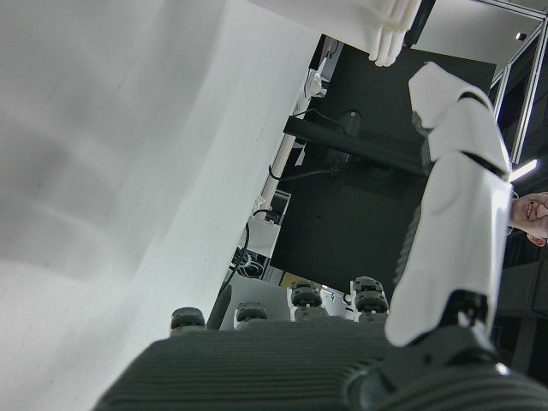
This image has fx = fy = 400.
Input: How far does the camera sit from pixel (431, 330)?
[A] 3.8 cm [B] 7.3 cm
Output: B
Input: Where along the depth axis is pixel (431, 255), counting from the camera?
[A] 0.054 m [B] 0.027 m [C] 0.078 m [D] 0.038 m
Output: C
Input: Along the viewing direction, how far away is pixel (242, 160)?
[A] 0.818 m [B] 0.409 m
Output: B
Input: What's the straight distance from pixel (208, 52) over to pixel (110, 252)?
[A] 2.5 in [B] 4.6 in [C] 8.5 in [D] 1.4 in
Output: B
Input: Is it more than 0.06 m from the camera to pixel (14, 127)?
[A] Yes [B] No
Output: A
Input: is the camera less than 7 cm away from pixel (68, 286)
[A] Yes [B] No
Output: B
